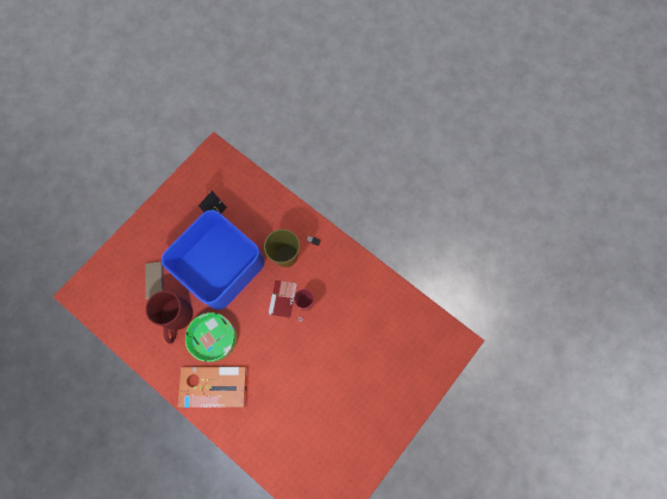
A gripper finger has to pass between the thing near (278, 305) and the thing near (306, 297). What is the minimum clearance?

1.0 centimeters

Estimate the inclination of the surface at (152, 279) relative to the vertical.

90 deg

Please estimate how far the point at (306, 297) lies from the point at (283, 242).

14.5 centimeters

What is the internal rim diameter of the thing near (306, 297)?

4.4 centimeters

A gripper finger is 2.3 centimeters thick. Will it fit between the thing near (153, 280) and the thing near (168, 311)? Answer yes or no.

no

